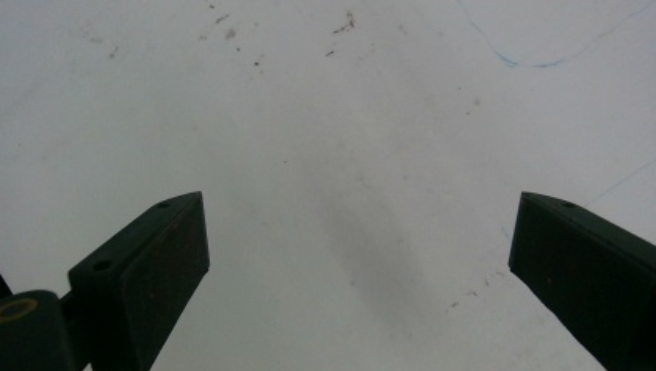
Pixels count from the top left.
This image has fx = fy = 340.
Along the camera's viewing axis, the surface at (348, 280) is 18.8 cm out.
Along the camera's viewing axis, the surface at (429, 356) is 18.6 cm out.
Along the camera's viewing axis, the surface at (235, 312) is 18.8 cm out.
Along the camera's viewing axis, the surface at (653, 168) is 18.6 cm out.
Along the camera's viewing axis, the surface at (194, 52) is 19.1 cm out.
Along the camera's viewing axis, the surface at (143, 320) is 6.4 cm out.
